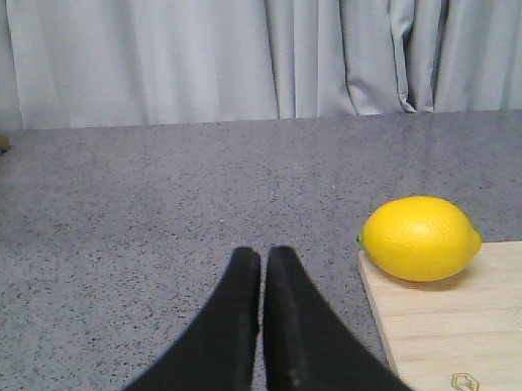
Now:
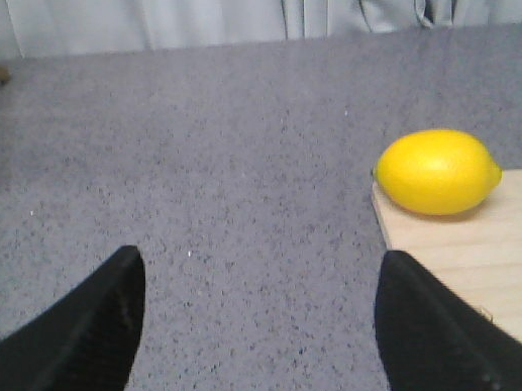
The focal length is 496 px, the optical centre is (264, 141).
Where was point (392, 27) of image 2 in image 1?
[377, 111]
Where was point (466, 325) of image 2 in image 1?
on the gripper
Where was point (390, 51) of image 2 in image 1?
[375, 131]
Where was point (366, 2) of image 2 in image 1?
[352, 87]
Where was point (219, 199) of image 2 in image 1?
[208, 265]
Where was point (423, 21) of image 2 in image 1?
[406, 106]
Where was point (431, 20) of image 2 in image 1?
[413, 106]
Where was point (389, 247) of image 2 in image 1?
[375, 314]
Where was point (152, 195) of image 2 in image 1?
[142, 260]
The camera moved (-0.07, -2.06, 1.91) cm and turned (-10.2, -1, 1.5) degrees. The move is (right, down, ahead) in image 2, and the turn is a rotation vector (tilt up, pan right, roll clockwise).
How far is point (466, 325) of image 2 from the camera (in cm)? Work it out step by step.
Same point in image 1: it moves with the camera, so can't triangulate
Depth by eye ≈ 8.3 cm
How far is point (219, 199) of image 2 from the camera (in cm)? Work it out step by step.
Same point in image 1: (208, 265)
Lens distortion: small
Without the rotation = (208, 265) rotated by (10.2, 1, -1.5) degrees = (220, 175)
Parallax in y = 175 - 199 = -24 px
Pixels from centre = 175 - 141 = 34 px
Depth = (focal length · move down - pixels from centre · move ahead) / parallax = (496 · (-2.06) - 34 · 1.91) / (-24) = (-1021.76 - 64.94) / (-24) = -1086.7 / (-24) = 45.3 cm
